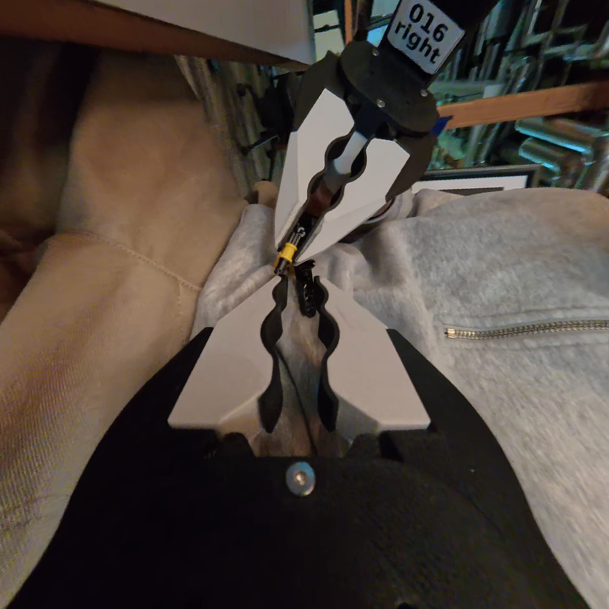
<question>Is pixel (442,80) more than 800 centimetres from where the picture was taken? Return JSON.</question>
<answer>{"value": false}</answer>
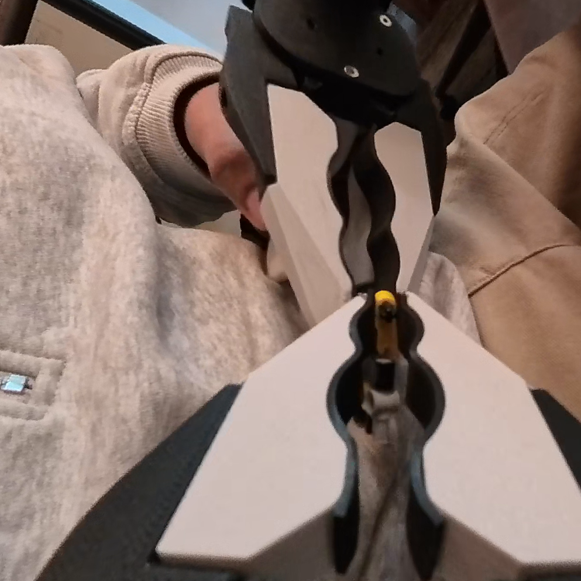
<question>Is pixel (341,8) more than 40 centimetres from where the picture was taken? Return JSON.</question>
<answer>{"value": false}</answer>
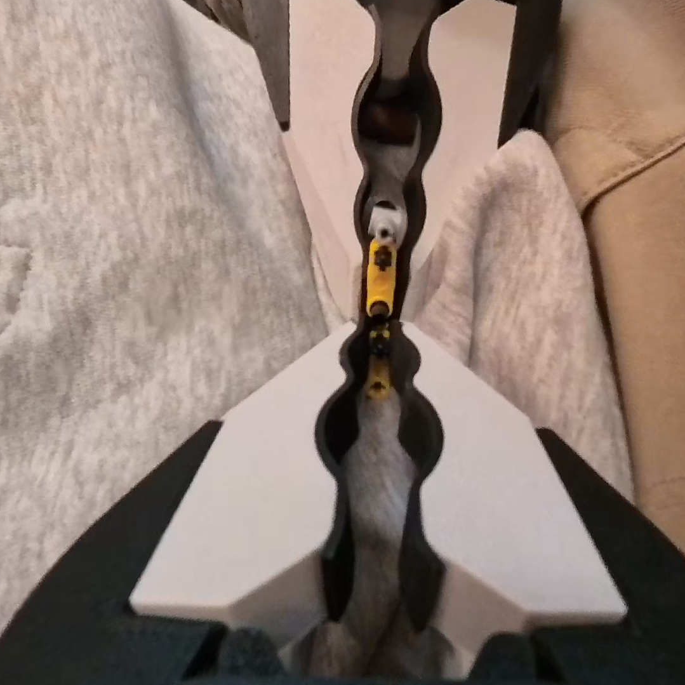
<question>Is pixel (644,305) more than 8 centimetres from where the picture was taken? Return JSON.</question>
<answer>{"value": true}</answer>
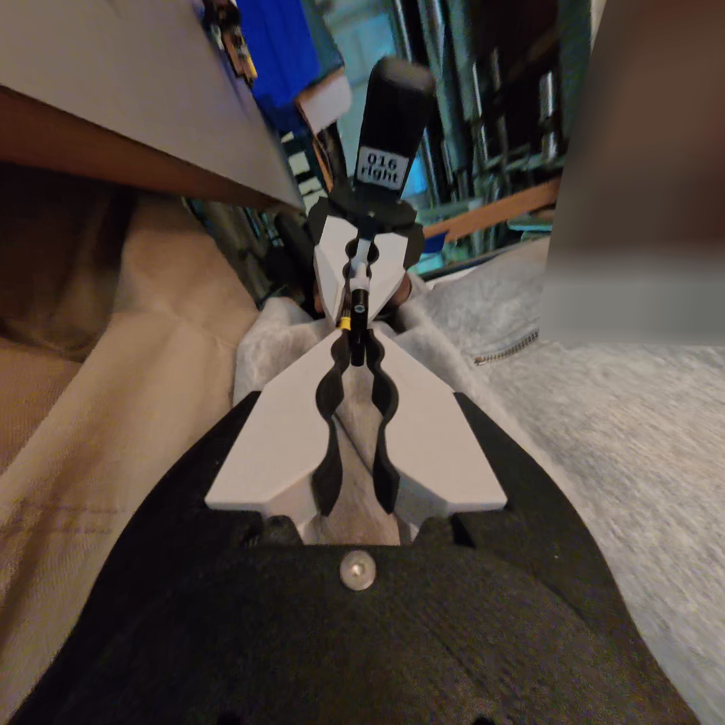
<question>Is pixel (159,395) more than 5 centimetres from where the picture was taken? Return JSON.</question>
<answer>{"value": true}</answer>
